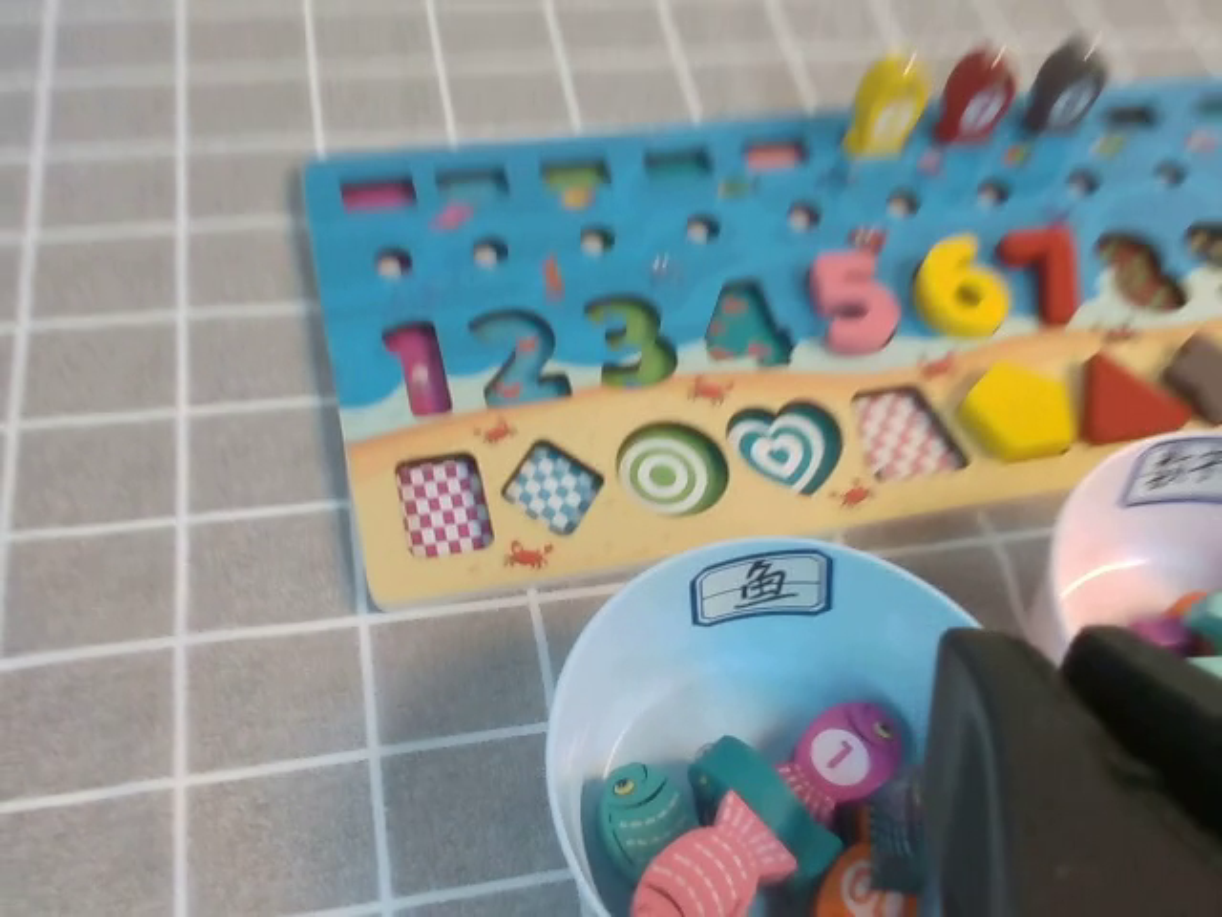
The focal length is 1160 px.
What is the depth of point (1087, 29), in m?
0.515
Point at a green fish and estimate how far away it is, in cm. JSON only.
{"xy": [646, 812], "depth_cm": 28.6}
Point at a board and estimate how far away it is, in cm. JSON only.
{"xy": [596, 373], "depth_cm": 37.4}
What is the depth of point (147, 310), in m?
0.378
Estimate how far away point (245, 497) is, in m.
0.343
